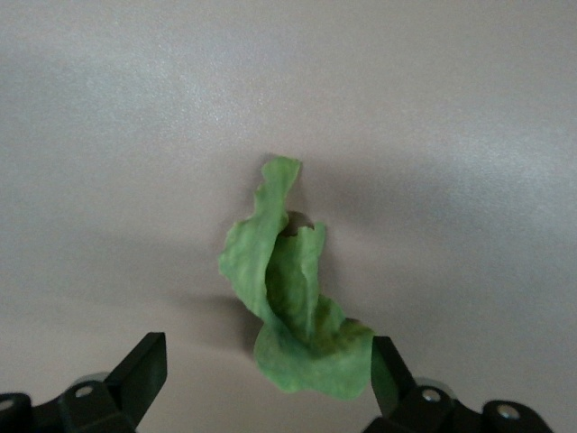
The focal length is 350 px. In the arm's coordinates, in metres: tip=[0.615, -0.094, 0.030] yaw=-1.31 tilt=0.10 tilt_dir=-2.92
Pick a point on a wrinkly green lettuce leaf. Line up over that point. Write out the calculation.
Wrinkly green lettuce leaf: at (293, 302)
Going straight down, the gripper lands at: (270, 340)
Error right in the picture ≈ 0.011 m
Error up in the picture ≈ 0.022 m
Picture right, in the arm's axes = (cos(yaw), sin(yaw)) = (cos(-1.31), sin(-1.31)) = (0.258, -0.966)
Picture up, in the arm's axes = (-sin(yaw), cos(yaw)) = (0.966, 0.258)
Move = error right × picture right + error up × picture up = 0.011 × (0.258, -0.966) + 0.022 × (0.966, 0.258) = (0.024, -0.005) m
New position = tip + move = (0.615, -0.094) + (0.024, -0.005) = (0.639, -0.099) m
Length of the move = √(0.024² + (-0.005)²) = 0.025 m
Lined up before moving (within 0.02 m)? 0.025 ≥ 0.02, so no
